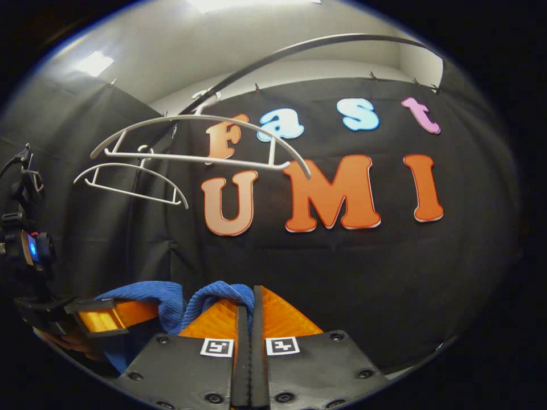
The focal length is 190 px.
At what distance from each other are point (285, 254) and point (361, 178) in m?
0.455

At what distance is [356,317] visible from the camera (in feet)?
1.787

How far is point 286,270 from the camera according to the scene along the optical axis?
0.689 meters

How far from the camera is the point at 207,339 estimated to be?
2.39 inches

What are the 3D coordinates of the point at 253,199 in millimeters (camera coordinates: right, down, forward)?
(-88, -27, 801)

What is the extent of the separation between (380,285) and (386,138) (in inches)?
26.65

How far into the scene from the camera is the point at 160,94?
163.9 centimetres

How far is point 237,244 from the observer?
782mm

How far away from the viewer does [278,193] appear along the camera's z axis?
2.524 ft

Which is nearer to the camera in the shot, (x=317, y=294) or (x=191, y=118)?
(x=191, y=118)

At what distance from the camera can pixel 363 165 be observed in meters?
0.662

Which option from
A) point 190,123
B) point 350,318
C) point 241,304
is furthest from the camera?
point 190,123

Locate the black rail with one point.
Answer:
[312, 44]

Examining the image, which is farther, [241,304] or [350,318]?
[350,318]

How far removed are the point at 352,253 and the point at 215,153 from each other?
0.860 m

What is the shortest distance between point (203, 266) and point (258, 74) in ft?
6.617

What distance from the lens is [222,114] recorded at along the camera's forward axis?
99.8 cm

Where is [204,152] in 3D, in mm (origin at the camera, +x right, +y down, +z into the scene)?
(-386, -349, 962)
